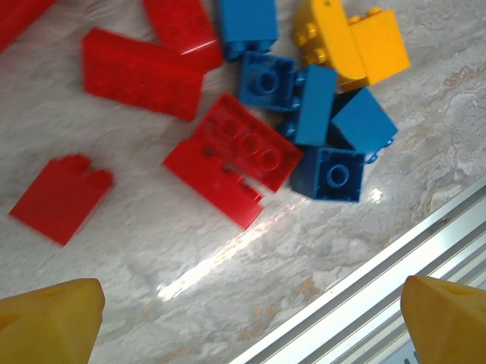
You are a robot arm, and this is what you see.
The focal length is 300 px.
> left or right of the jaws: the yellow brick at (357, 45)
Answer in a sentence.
To center on the yellow brick at (357, 45), the arm must translate right.
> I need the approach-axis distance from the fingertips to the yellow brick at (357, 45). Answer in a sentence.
Moving straight along its axis, the tool tip reaches the level of the yellow brick at (357, 45) after 5.2 in.
